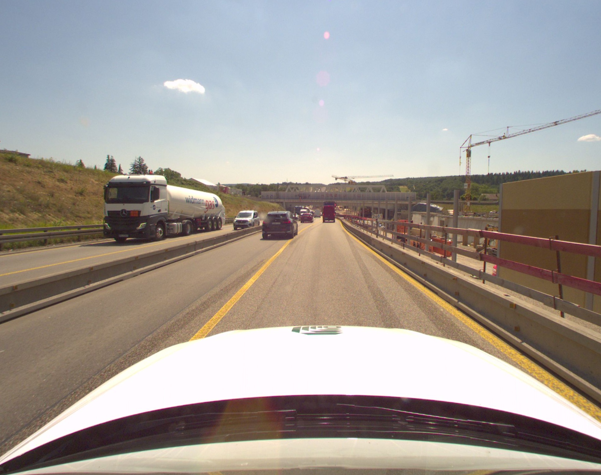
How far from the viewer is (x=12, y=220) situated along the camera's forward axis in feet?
58.9

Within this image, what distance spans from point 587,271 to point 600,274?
0.47 meters

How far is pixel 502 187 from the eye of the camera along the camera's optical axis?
14.2 meters

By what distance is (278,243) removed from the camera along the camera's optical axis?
1491cm

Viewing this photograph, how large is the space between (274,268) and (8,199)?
69.0 ft

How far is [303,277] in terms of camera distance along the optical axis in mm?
7238

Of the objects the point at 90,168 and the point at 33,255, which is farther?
the point at 90,168

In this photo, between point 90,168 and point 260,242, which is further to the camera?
point 90,168

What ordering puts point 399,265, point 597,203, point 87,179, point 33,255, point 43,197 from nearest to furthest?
point 399,265, point 597,203, point 33,255, point 43,197, point 87,179

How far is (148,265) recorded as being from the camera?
8411 mm

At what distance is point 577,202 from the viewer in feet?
32.7

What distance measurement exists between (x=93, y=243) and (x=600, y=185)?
21.9 metres

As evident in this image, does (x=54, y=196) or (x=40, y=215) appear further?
(x=54, y=196)

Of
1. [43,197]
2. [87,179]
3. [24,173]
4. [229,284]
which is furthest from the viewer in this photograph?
[87,179]

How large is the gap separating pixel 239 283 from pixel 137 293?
77.4 inches

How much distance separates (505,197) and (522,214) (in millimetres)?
1408

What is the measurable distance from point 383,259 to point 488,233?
4.04 m

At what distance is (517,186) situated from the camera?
1304 cm

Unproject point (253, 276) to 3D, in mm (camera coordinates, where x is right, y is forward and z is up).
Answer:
(-1112, 7359, -897)

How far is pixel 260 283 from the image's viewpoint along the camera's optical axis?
672 centimetres

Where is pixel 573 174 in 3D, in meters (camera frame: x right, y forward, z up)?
(9.56, 10.04, 2.18)

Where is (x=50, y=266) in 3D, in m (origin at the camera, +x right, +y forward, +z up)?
(-7.37, 9.36, -0.82)

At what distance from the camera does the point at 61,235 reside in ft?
50.3
